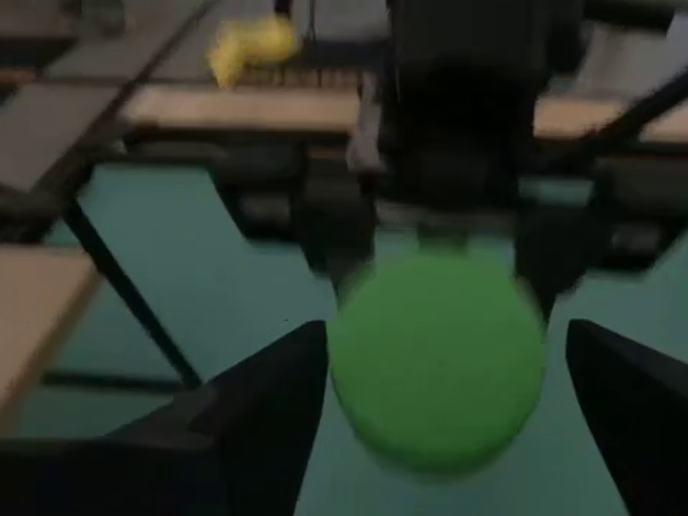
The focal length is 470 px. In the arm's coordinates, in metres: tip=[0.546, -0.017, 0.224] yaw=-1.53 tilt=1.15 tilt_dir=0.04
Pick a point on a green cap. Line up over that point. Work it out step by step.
Green cap: at (437, 357)
Where the gripper would land: (449, 343)
Gap right in the picture ~ -0.004 m
Gap up in the picture ~ -0.014 m
Picture right, in the arm's axes = (cos(yaw), sin(yaw)) = (cos(-1.53), sin(-1.53)) = (0.041, -0.999)
Picture up, in the arm's axes = (-sin(yaw), cos(yaw)) = (0.999, 0.041)
Move = gap right * picture right + gap up * picture up = -0.004 * (0.041, -0.999) + (-0.014) * (0.999, 0.041) = (-0.014, 0.003) m
Target = tip + move = (0.546, -0.017) + (-0.014, 0.003) = (0.532, -0.014) m
Distance to move = sqrt((-0.014)**2 + 0.003**2) = 0.014 m
Lined up to begin with (within 0.02 m)? 0.014 < 0.02, so yes
